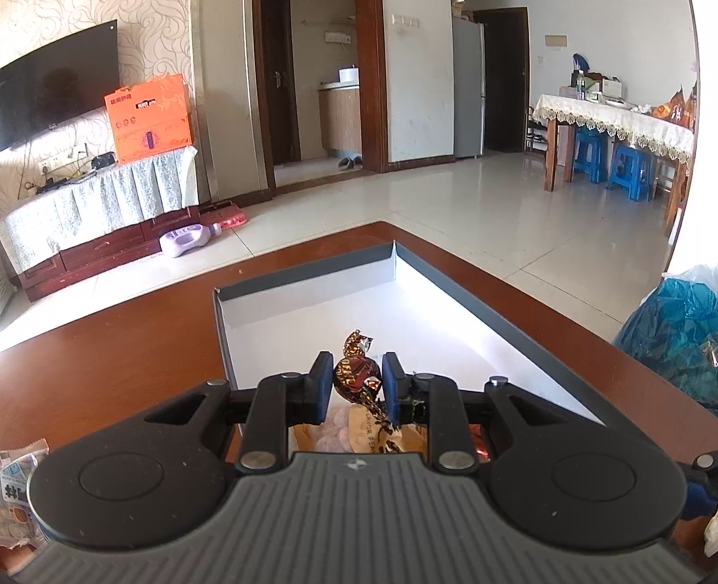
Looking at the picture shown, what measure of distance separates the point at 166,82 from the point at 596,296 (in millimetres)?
2112

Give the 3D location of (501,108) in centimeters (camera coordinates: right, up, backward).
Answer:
(196.0, 233.5, -378.3)

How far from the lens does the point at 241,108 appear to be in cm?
184.2

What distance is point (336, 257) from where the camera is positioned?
0.299m

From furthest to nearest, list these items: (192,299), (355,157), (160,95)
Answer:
(355,157)
(160,95)
(192,299)

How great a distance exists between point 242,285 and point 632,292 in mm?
1522

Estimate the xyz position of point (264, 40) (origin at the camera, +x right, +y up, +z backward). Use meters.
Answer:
(-0.972, 2.507, -2.719)

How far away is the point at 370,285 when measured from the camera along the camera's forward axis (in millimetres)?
318

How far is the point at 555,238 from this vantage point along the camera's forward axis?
1.514 metres

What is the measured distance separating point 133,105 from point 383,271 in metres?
1.624

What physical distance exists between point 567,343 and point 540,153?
4.426m

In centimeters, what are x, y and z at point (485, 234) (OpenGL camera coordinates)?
(63.3, 22.5, -155.8)

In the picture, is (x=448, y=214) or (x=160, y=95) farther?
(x=448, y=214)

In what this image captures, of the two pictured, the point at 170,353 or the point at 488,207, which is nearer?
the point at 170,353

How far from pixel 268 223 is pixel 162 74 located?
1209 millimetres

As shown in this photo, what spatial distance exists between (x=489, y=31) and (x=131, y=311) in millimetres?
5138

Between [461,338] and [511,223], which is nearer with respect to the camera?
[461,338]

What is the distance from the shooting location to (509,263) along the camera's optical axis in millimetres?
1309

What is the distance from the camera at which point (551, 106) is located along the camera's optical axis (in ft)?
6.237

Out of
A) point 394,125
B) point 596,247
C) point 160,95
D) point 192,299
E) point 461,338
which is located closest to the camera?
point 461,338

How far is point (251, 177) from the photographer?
2.110 metres

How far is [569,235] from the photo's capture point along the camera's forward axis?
1.557 meters

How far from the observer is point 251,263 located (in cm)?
38.4
